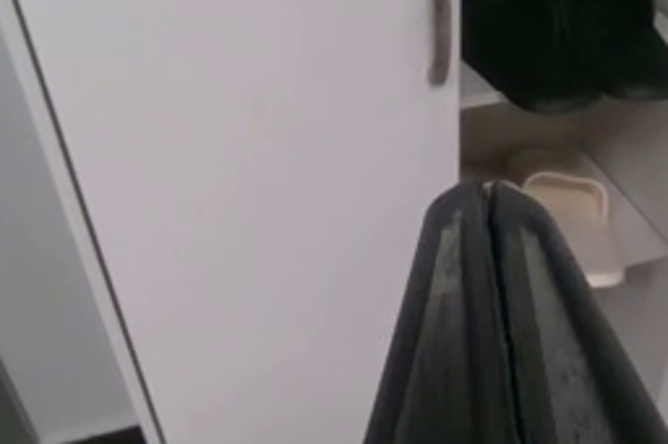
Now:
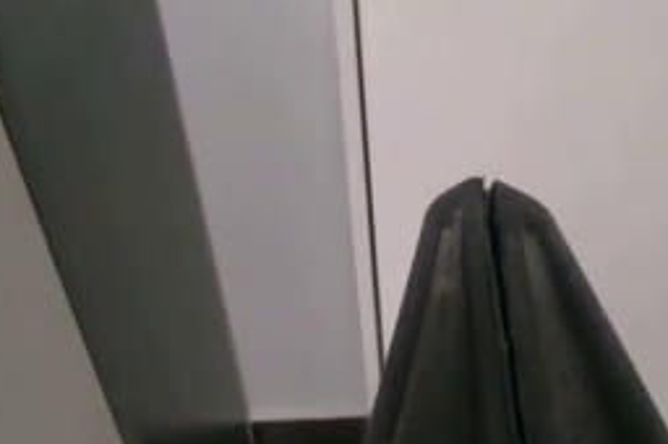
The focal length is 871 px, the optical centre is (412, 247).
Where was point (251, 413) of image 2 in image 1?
[41, 440]
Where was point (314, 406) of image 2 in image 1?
[105, 420]
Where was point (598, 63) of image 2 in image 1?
[256, 27]
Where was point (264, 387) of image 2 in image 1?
[48, 412]
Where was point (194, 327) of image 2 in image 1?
out of view
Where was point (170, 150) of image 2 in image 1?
out of view
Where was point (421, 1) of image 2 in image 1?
out of view
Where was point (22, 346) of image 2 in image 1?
out of view
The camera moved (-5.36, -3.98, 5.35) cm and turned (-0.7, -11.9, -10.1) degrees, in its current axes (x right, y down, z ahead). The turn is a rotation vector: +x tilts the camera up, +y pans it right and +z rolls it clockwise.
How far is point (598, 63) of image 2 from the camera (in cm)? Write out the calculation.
Match in image 1: (256, 27)
Lens distortion: small
Without the rotation = (256, 27) rotated by (0.7, 11.9, 10.1) degrees = (479, 10)
Parallax in x = 479 - 598 = -119 px
Pixels from centre = 479 - 412 = 67 px
Depth = (focal length * move right - pixels from centre * move ahead) / parallax = (871 * (-5.36) - 67 * 5.35) / (-119) = (-4668.56 - 358.45) / (-119) = -5027.01 / (-119) = 42.2 cm
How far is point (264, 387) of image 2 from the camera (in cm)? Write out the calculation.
Match in image 1: (48, 412)
Lens distortion: small
Without the rotation = (48, 412) rotated by (0.7, 11.9, 10.1) degrees = (225, 344)
Parallax in y = 344 - 387 = -43 px
Pixels from centre = 344 - 247 = 97 px
Depth = (focal length * move down - pixels from centre * move ahead) / parallax = (871 * (-3.98) - 97 * 5.35) / (-43) = (-3466.58 - 518.95) / (-43) = -3985.53 / (-43) = 92.7 cm
